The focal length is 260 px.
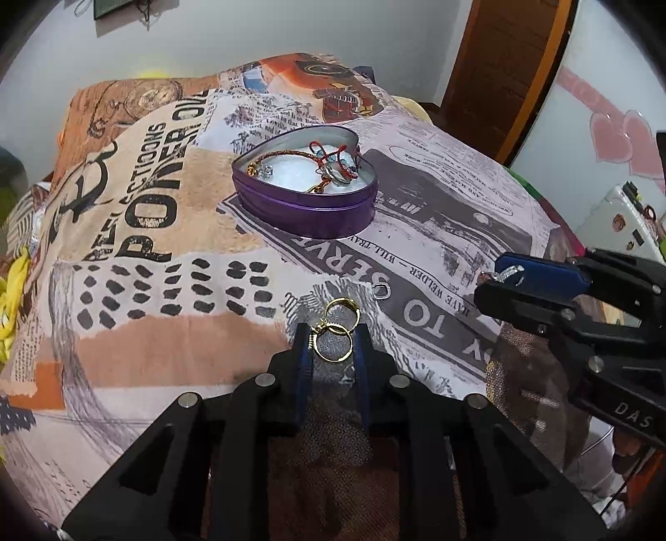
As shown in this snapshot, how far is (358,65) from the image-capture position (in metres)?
1.232

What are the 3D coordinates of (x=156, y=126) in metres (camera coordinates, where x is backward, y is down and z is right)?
(-0.210, -0.166, -0.207)

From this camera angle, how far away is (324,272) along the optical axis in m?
0.146

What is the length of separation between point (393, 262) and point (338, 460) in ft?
0.363

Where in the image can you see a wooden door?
[508,63]

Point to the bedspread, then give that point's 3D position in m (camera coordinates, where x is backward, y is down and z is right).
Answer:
(167, 291), at (-0.112, 0.012, -0.086)

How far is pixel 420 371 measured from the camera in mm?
112

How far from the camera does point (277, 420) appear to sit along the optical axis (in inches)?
2.56

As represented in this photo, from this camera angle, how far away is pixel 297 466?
0.240ft

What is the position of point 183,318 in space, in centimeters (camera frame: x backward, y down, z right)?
(-10.2, 2.3, -6.9)

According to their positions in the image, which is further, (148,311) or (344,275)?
(344,275)

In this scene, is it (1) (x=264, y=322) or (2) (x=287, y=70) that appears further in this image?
(2) (x=287, y=70)

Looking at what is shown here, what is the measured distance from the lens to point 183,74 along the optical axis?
0.807 meters

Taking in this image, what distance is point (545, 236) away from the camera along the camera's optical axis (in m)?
0.177

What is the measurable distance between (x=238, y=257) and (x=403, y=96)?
2.067 metres

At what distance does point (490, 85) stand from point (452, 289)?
1980mm

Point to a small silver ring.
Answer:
(381, 290)

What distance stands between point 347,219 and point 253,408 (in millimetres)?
118

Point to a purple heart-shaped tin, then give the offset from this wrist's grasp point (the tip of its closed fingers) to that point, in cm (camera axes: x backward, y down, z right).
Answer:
[306, 208], offset (-1.5, -6.9, -1.6)

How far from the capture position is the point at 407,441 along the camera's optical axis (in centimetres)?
5.6
